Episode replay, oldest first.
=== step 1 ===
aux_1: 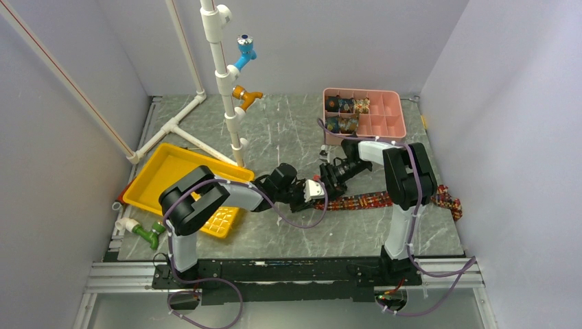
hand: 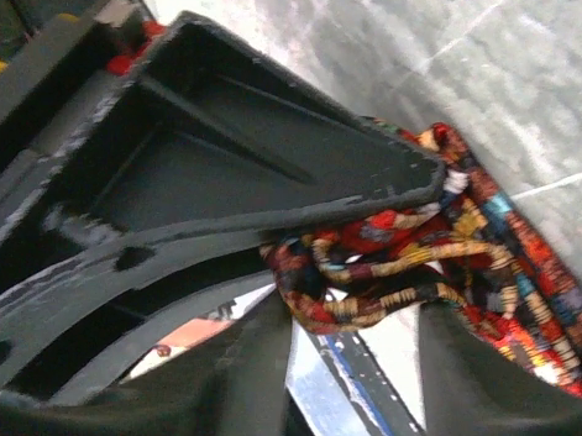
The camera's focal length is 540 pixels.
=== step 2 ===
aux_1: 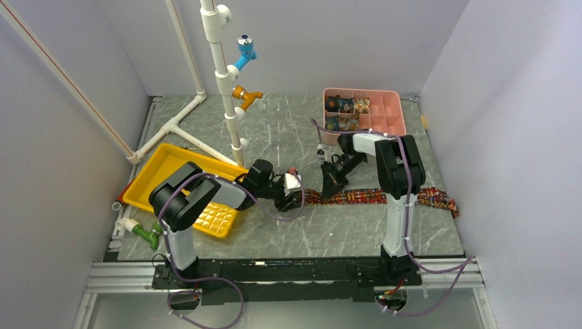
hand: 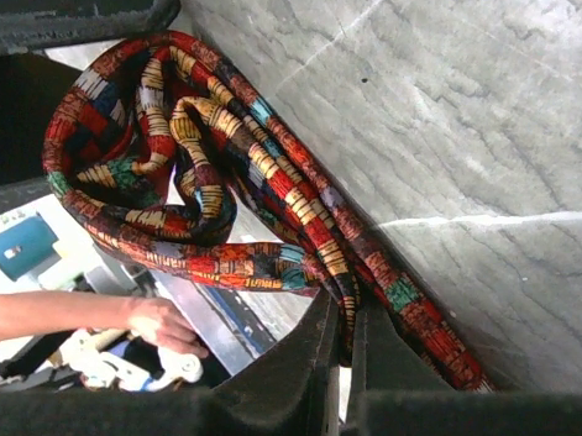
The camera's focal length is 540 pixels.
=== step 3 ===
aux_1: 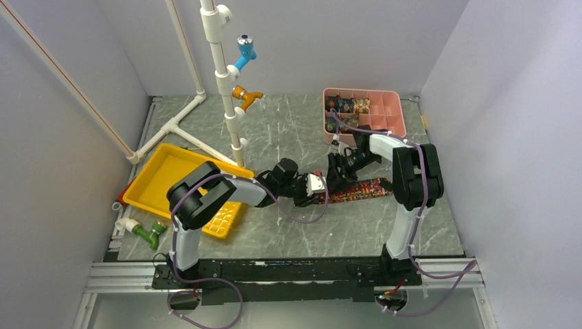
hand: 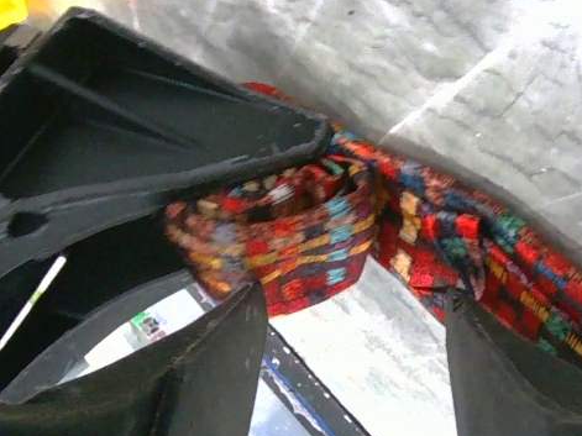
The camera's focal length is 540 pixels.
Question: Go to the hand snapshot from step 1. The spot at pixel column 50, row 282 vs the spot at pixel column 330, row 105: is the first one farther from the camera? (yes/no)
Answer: no

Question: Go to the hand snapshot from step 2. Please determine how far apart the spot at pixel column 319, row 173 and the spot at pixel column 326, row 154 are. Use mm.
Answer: Measured point to point, the spot at pixel column 319, row 173 and the spot at pixel column 326, row 154 are 6 mm apart.

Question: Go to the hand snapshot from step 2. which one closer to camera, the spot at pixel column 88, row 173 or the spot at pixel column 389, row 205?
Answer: Between the spot at pixel column 88, row 173 and the spot at pixel column 389, row 205, the lens is nearest to the spot at pixel column 389, row 205.

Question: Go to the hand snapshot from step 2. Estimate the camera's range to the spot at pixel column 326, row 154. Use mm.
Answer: The spot at pixel column 326, row 154 appears at a camera distance of 127 mm.

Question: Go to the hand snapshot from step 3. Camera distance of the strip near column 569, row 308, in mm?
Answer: The range from the camera to the strip near column 569, row 308 is 118 mm.

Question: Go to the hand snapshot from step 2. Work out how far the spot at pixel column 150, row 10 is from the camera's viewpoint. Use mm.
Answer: The spot at pixel column 150, row 10 appears at a camera distance of 136 mm.

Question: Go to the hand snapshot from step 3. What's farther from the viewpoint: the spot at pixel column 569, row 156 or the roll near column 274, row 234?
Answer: Between the spot at pixel column 569, row 156 and the roll near column 274, row 234, the more distant from the lens is the roll near column 274, row 234.

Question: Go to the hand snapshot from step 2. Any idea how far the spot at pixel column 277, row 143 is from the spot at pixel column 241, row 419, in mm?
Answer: In the real scene, the spot at pixel column 277, row 143 and the spot at pixel column 241, row 419 are separated by 99 mm, point to point.

